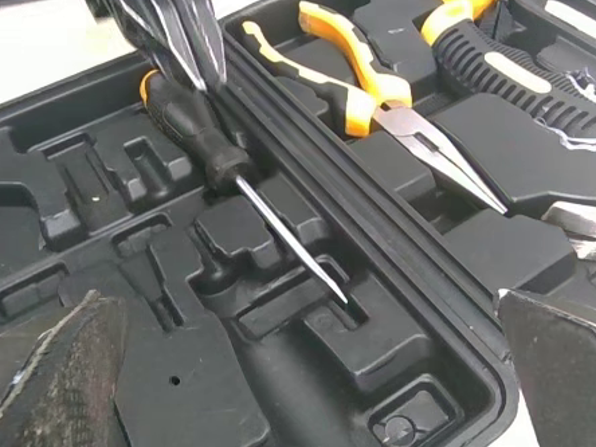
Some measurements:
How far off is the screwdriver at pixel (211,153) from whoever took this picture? 22.1 centimeters
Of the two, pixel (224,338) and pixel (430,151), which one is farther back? pixel (430,151)
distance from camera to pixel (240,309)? 19.0 centimeters
